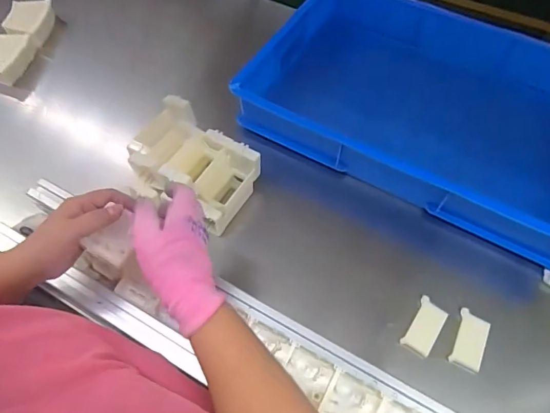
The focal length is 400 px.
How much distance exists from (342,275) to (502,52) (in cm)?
57.4

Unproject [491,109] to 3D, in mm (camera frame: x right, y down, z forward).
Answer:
(458, -205, 848)

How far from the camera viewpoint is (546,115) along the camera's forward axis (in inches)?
30.69

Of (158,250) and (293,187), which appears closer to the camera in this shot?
(158,250)

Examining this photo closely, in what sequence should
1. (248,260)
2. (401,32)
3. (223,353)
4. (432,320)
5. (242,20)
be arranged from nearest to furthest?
(223,353), (432,320), (248,260), (401,32), (242,20)

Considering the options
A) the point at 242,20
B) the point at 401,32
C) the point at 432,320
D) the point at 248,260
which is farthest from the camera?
the point at 242,20

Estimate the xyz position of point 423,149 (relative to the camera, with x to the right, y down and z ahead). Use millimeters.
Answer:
(341, -132, 923)

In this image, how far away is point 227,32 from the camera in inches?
46.10

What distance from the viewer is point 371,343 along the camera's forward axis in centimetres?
56.8

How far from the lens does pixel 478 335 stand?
1.800 ft

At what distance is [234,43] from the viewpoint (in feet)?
3.917

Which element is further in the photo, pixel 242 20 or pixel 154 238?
pixel 242 20

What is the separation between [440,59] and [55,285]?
0.841 metres

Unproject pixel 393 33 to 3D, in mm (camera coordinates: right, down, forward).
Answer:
(258, -377, 875)

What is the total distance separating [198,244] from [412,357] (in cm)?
36.0

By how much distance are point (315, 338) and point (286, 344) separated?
0.110ft

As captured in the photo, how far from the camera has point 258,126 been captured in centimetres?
71.5

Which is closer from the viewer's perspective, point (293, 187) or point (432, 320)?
point (432, 320)

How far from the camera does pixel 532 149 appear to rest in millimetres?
796

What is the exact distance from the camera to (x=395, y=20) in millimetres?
857

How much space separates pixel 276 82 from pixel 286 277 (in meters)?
0.439

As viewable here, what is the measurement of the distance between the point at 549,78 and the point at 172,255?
0.805m

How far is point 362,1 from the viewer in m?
0.841
